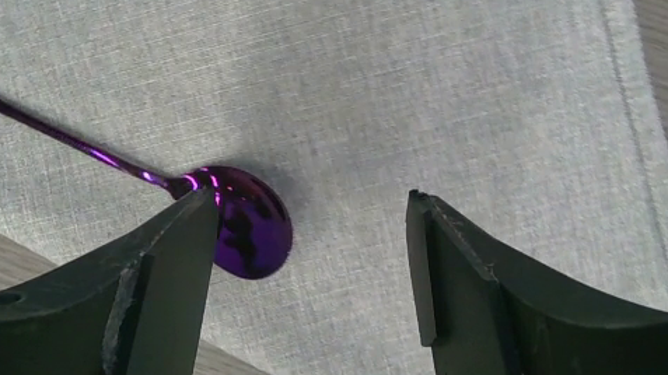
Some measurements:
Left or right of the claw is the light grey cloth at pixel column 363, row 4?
Right
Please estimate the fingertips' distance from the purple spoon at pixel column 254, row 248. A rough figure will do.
0.06 m
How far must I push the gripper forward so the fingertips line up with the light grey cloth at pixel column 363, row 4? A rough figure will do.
0.09 m
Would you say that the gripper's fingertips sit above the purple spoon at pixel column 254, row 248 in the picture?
Yes
